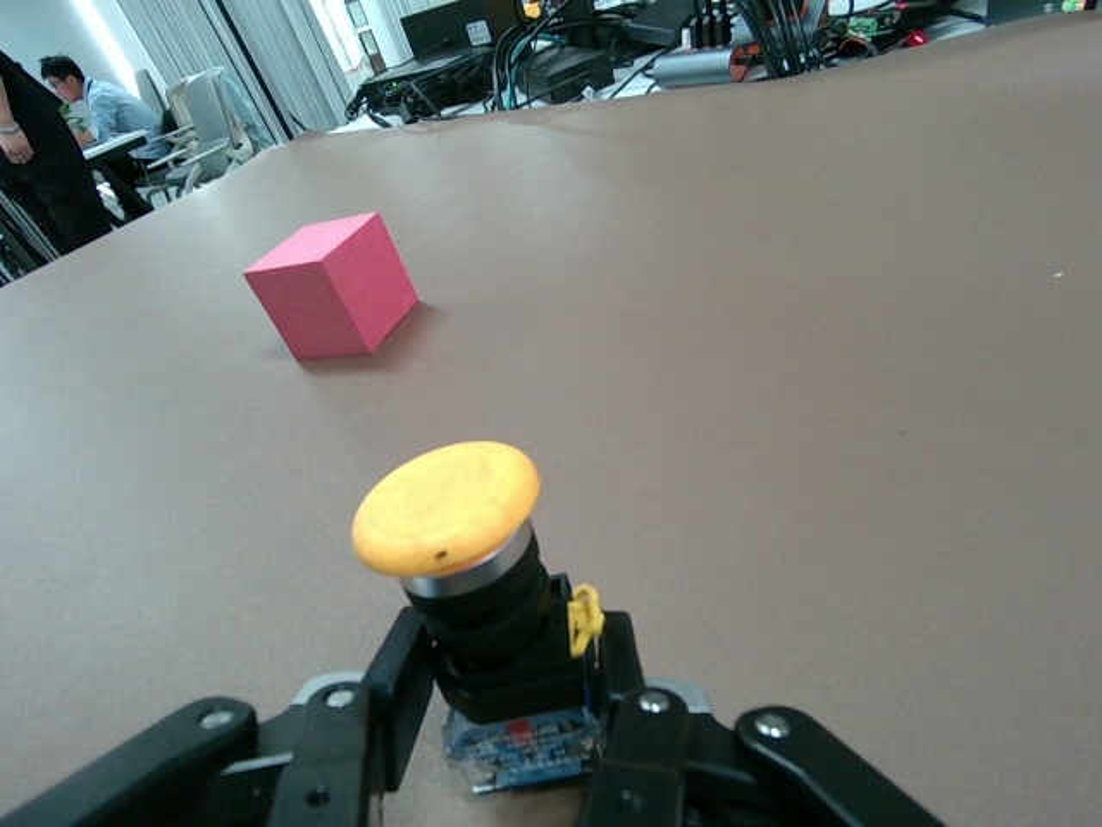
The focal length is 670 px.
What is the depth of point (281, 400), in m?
0.363
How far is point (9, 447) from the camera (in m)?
0.428
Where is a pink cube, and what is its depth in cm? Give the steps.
Location: (334, 288)
Edge pixels: (277, 326), (396, 254)
Size in pixels = √((396 − 277)² + (326 − 254)²) = 139 px
Physical size ≈ 7.9 cm
Depth = focal length × physical size / size in pixels = 670 × 7.9 / 139 = 38.1 cm
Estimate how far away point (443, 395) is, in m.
0.315
